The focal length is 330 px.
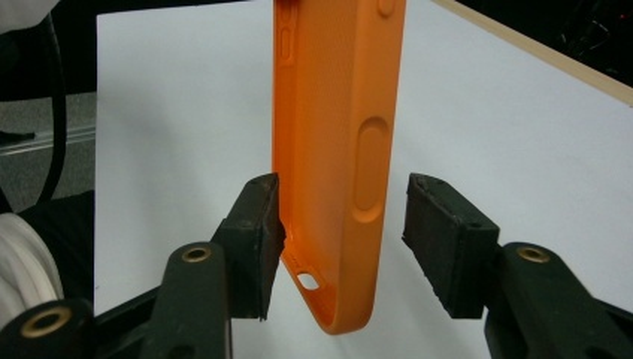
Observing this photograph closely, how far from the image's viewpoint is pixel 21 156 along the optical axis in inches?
44.08

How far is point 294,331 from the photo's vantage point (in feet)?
0.551

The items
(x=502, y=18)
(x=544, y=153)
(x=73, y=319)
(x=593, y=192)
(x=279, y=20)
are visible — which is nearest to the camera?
(x=73, y=319)

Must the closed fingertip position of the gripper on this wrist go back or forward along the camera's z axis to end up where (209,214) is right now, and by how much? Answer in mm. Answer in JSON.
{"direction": "forward", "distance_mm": 104}

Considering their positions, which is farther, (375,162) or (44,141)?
(44,141)

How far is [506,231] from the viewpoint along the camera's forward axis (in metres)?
0.218

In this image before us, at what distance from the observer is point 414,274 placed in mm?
193

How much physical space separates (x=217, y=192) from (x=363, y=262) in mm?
181

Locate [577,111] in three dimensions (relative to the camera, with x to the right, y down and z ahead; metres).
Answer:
(0.263, -0.068, 0.324)

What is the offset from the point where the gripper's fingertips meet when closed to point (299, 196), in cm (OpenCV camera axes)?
(-1.5, 0.0, 1.0)

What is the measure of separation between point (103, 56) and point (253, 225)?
390mm

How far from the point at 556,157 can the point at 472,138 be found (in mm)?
69

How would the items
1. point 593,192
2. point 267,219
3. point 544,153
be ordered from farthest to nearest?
point 544,153, point 593,192, point 267,219

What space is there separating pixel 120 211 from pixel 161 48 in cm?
24.1

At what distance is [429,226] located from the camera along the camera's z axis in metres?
0.085

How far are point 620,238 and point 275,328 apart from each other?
0.772ft

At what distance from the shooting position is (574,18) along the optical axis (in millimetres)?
1355

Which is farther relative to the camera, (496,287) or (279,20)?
(279,20)

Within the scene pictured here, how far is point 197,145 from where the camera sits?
10.36 inches

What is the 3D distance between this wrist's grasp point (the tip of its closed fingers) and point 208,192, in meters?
0.145

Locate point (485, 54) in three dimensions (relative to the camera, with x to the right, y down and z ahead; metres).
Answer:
(0.214, -0.156, 0.406)

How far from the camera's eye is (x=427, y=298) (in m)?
0.183

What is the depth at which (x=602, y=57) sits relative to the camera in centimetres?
152.7

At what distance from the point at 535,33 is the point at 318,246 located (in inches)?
67.43

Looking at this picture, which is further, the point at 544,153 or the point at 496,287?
the point at 544,153

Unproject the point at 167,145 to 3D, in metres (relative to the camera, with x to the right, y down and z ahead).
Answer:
(-0.120, -0.027, 0.262)

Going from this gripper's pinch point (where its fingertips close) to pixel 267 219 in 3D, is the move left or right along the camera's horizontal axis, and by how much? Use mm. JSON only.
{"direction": "left", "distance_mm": 20}
